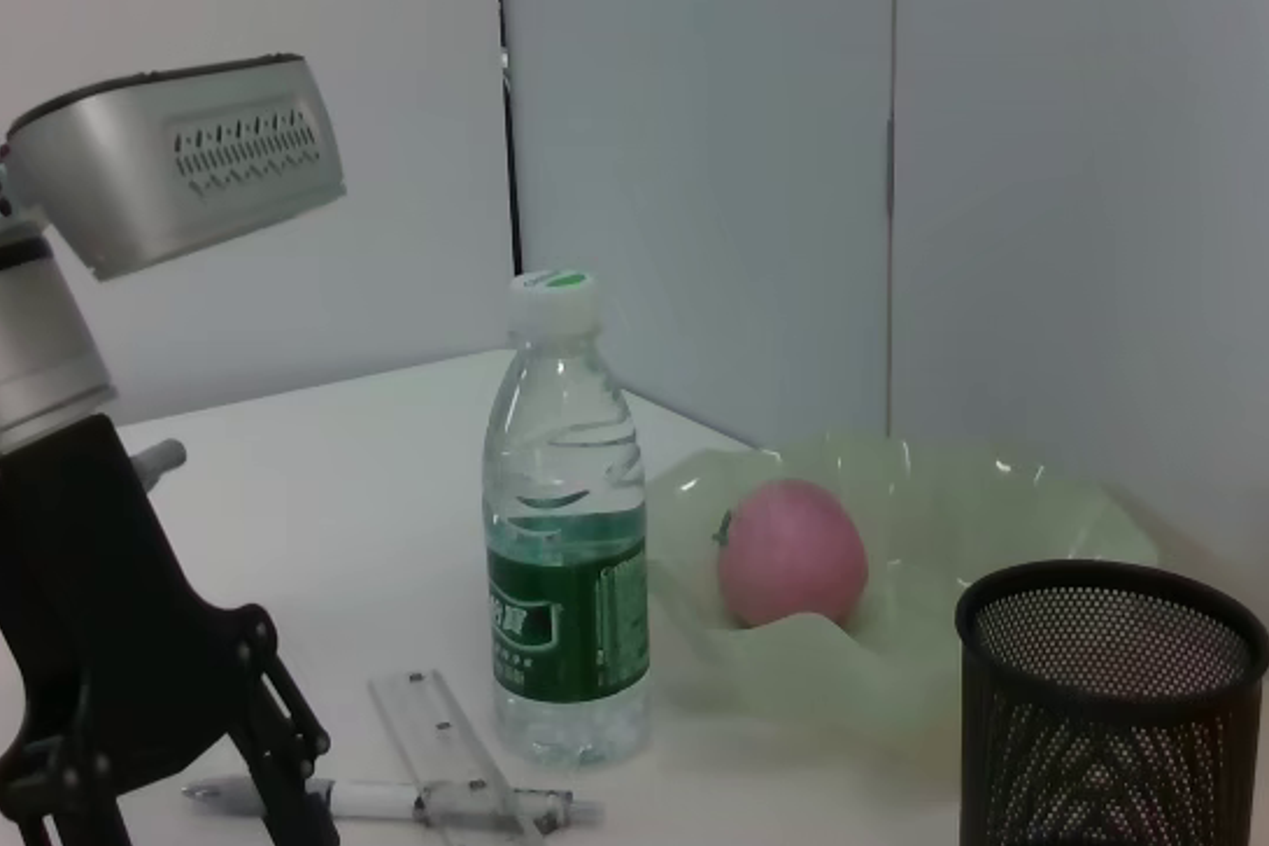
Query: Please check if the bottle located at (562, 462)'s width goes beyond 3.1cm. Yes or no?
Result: Yes
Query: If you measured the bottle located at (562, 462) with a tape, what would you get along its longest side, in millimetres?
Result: 183
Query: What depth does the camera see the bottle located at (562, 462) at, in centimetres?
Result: 49.5
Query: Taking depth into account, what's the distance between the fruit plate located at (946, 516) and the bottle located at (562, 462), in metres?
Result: 0.241
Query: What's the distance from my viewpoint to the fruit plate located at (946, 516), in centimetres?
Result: 66.0
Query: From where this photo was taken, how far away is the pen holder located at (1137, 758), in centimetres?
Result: 36.4
